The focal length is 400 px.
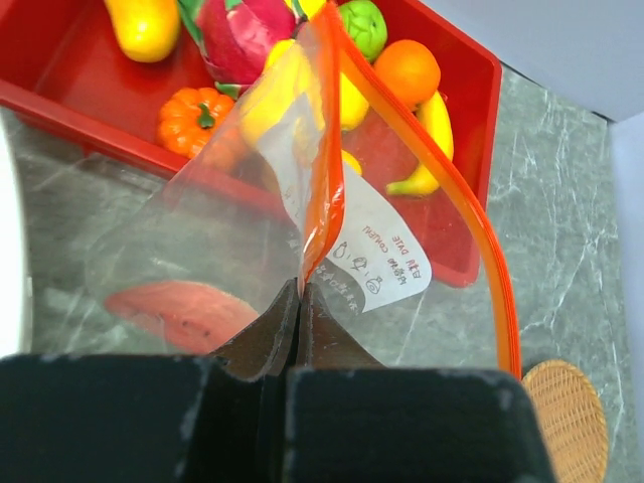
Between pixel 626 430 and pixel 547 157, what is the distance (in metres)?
0.418

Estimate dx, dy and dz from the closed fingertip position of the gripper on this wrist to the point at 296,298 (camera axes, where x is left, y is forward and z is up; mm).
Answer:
(2, -26, 1)

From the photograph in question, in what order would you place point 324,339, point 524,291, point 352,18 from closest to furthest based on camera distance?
point 324,339 < point 352,18 < point 524,291

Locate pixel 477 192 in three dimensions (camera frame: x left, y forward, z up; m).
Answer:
(-0.168, 0.419, 0.055)

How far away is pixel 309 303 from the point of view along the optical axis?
4.62 inches

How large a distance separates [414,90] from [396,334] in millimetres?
263

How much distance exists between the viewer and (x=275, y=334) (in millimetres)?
93

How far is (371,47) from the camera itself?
0.412 m

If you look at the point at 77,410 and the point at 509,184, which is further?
the point at 509,184

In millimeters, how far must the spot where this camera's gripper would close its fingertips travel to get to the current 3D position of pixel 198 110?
231

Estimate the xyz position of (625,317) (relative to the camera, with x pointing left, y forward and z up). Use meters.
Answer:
(-0.485, 0.620, -0.117)

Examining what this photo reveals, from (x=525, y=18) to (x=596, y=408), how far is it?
537 mm

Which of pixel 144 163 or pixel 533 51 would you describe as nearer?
pixel 144 163

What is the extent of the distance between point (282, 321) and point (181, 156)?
0.730 feet

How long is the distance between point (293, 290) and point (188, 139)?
22.7 centimetres

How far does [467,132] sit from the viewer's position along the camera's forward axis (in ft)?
1.561

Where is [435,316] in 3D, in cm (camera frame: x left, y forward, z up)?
(-13.3, 45.5, -8.4)

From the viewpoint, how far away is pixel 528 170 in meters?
0.580

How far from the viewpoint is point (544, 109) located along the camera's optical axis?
62.8 cm

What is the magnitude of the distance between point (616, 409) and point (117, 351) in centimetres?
66.5

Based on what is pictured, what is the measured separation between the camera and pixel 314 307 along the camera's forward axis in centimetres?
11.3

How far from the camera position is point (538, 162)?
0.594m

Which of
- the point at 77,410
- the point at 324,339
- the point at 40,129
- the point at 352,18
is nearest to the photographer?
the point at 77,410

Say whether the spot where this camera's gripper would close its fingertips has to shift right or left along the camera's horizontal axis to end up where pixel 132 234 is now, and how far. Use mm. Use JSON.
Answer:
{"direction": "left", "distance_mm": 148}

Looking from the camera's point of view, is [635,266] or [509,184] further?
[635,266]

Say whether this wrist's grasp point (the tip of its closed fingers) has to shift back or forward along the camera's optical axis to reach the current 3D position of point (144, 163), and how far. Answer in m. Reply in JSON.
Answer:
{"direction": "forward", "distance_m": 0.132}

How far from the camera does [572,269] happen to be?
58.2 centimetres
